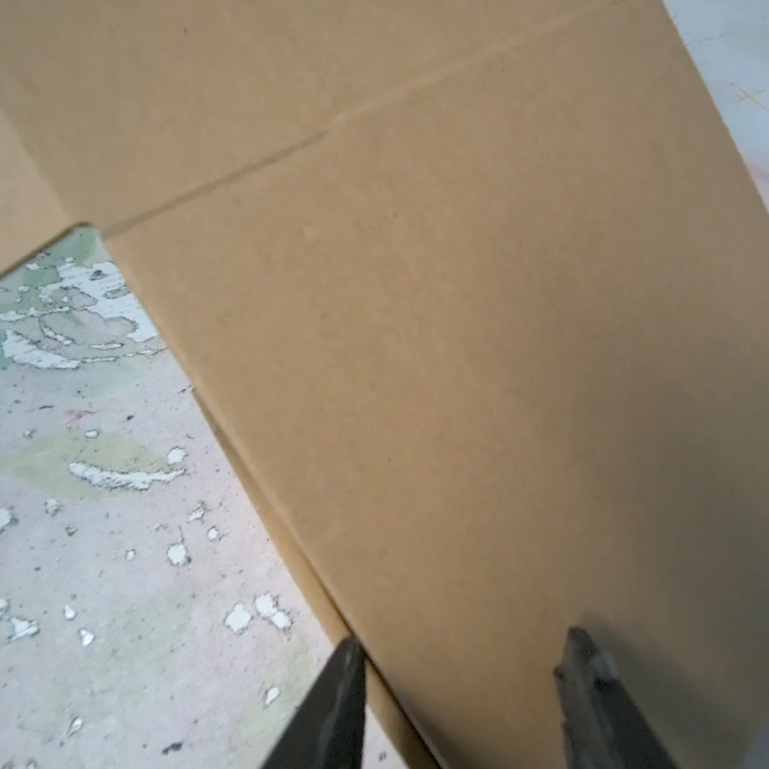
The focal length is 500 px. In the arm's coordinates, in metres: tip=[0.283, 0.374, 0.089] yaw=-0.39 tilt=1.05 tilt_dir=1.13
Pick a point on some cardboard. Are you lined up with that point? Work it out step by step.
Cardboard: at (386, 145)
Where the gripper would land, going straight down: (452, 654)
Gap right in the image ≈ -0.018 m
Gap up in the image ≈ 0.081 m
Image right, in the arm's axes = (cos(yaw), sin(yaw)) = (cos(-0.39), sin(-0.39)) = (0.925, -0.380)
Image up, in the arm's axes = (-sin(yaw), cos(yaw)) = (0.380, 0.925)
Move = gap right · image right + gap up · image up = -0.018 · (0.925, -0.380) + 0.081 · (0.380, 0.925) = (0.014, 0.082) m
Target = tip + move = (0.283, 0.374) + (0.014, 0.082) = (0.297, 0.456) m
Distance to move = √(0.014² + 0.082²) = 0.083 m
Lined up (within 0.02 m)? 0.083 ≥ 0.02, so no
